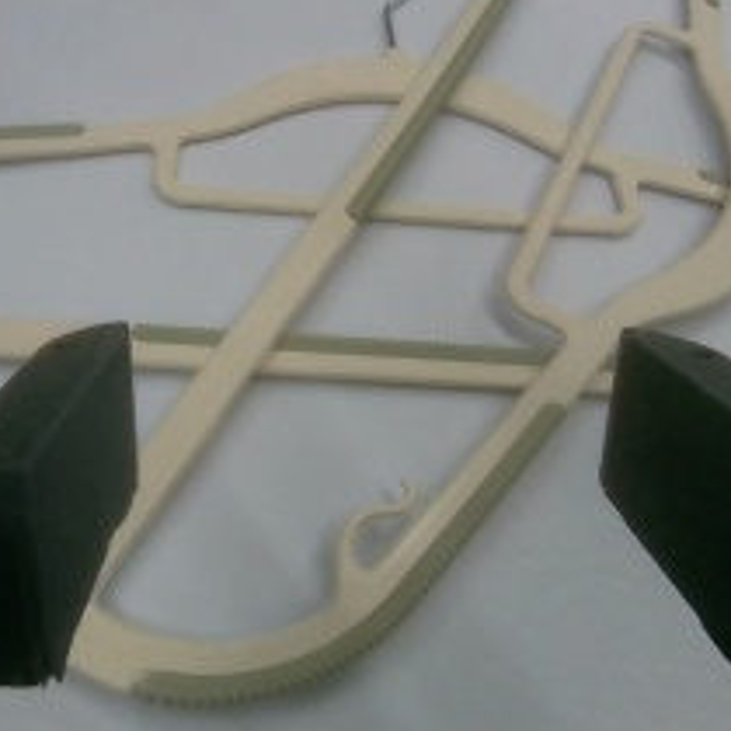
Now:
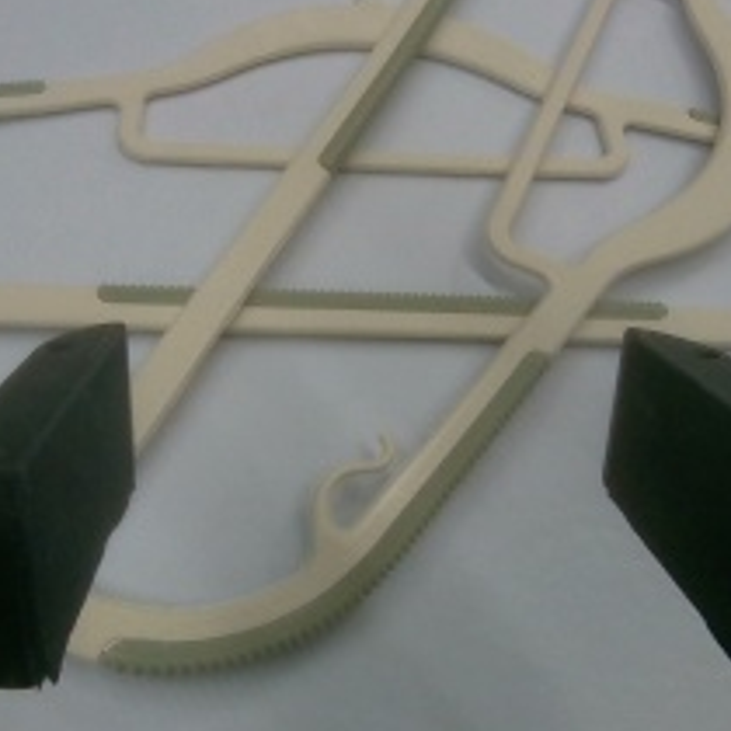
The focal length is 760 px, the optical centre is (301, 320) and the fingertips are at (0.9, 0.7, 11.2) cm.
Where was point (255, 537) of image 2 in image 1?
[281, 576]
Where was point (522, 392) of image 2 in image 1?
[539, 441]
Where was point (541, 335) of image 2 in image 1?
[557, 386]
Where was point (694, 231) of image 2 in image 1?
[704, 288]
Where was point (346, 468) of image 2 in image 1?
[369, 510]
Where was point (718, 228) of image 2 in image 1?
[728, 286]
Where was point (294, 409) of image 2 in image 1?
[319, 451]
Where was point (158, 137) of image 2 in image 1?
[191, 182]
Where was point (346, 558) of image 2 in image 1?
[369, 598]
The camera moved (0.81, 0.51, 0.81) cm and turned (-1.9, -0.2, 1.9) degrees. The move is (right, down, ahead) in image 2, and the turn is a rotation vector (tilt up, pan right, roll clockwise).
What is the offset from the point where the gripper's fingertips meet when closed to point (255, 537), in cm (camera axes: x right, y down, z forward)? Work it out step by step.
Match in image 1: (281, 576)
Lens distortion: small
Without the rotation = (281, 576) rotated by (1.9, 0.2, -1.9) degrees = (292, 549)
Disparity in x = 292 - 255 = 37 px
Pixels from centre = 292 - 301 = -9 px
Depth = (focal length * move right - pixels from centre * move ahead) / disparity = (760 * 0.81 - (-9) * 0.81) / 37 = (615.6 - (-7.29)) / 37 = 622.89 / 37 = 16.8 cm
Right of the camera = (x - centre x) * depth / focal length = (255 - 301) * 16.8 / 760 = -1.0 cm
Down from the camera = (y - centre y) * depth / focal length = (537 - 320) * 16.8 / 760 = 4.8 cm
From the fingertips = (right, down, depth) - fingertips = (-1.0, 4.8, 16.8) - (0.9, 0.7, 11.2) = (-1.9, 4.1, 5.6) cm
Would the fingertips close on that exact spot? no
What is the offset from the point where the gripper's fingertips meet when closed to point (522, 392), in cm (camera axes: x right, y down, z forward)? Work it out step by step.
Match in image 1: (539, 441)
Lens distortion: small
Without the rotation = (539, 441) rotated by (1.9, 0.2, -1.9) degrees = (544, 407)
Disparity in x = 544 - 522 = 22 px
Pixels from centre = 544 - 301 = 243 px
Depth = (focal length * move right - pixels from centre * move ahead) / disparity = (760 * 0.81 - 243 * 0.81) / 22 = (615.6 - 196.83) / 22 = 418.77 / 22 = 19.0 cm
Right of the camera = (x - centre x) * depth / focal length = (522 - 301) * 19.0 / 760 = 5.5 cm
Down from the camera = (y - centre y) * depth / focal length = (392 - 320) * 19.0 / 760 = 1.8 cm
From the fingertips = (right, down, depth) - fingertips = (5.5, 1.8, 19.0) - (0.9, 0.7, 11.2) = (4.6, 1.1, 7.8) cm
Would the fingertips close on that exact spot? no
